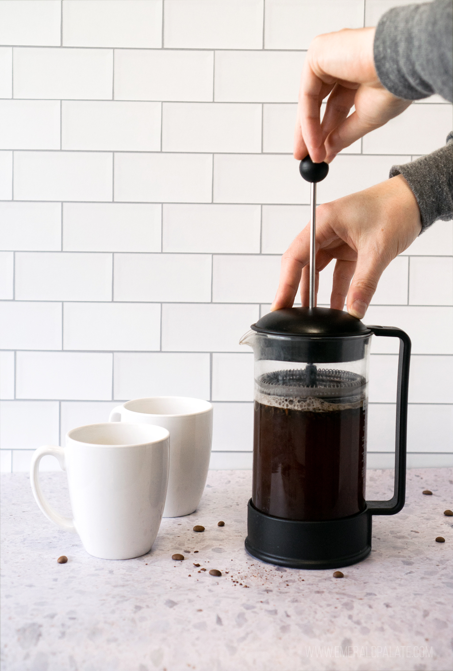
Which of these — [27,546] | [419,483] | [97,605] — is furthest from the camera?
[419,483]

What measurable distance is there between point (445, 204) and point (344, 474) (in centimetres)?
38

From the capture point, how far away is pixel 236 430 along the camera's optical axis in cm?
114

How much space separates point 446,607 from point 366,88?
0.57m

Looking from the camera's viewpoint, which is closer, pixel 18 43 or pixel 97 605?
pixel 97 605

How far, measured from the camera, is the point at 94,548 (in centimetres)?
68

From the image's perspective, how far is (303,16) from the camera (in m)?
1.04

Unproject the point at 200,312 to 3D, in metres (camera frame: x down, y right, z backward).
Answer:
(-0.04, -0.05, -1.11)

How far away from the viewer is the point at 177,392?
1122 mm

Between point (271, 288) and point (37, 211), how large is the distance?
18.3 inches

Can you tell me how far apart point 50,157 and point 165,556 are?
2.47 ft

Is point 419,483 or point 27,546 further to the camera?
point 419,483

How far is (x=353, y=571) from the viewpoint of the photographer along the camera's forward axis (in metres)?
0.66

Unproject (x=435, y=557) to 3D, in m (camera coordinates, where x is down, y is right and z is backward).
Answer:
(0.27, 0.26, -0.70)

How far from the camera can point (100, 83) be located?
105 centimetres

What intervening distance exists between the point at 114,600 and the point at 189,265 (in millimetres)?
647

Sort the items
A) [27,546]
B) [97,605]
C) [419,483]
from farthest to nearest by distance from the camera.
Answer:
[419,483] → [27,546] → [97,605]

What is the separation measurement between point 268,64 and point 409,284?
1.59 feet

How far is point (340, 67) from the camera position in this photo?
1.97 ft

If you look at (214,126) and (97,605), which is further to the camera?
(214,126)

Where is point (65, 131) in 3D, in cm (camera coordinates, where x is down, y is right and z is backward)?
(-38, -30, -107)

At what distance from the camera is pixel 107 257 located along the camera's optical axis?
1092 millimetres

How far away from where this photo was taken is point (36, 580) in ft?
2.09
